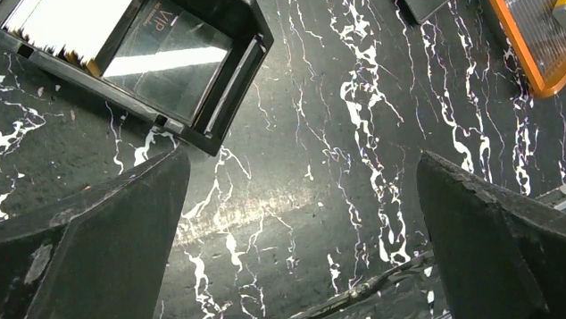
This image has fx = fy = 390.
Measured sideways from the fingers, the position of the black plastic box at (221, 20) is 2.8 in to the left.
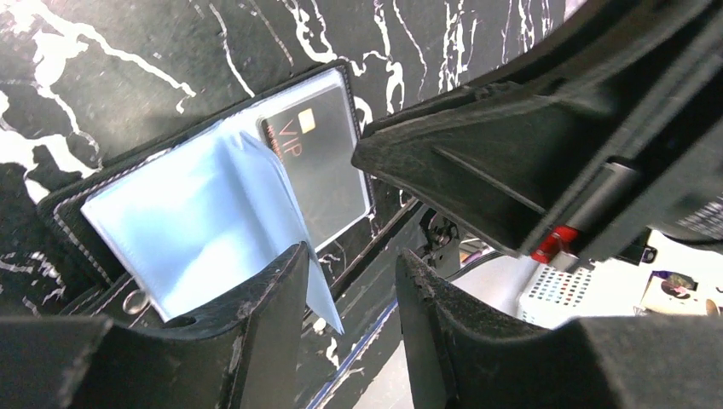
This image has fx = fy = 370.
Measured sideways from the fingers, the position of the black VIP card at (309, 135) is 0.9 in to the left.
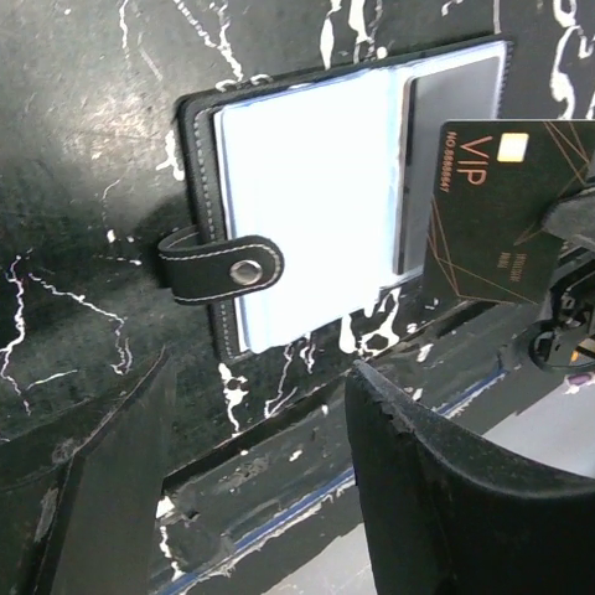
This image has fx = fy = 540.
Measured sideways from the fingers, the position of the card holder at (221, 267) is 0.4 in to the left.
